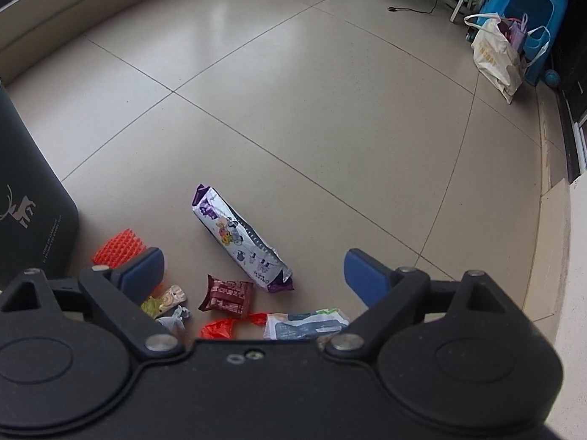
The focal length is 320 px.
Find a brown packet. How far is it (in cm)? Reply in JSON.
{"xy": [226, 294], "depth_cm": 42.6}
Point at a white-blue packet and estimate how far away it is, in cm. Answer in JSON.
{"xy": [305, 324], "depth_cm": 40.8}
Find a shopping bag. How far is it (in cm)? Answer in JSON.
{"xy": [496, 55], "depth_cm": 81.2}
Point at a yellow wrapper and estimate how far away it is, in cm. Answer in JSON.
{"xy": [163, 303], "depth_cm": 42.7}
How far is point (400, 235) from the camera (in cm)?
51.8
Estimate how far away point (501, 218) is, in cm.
55.5
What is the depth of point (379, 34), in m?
0.93
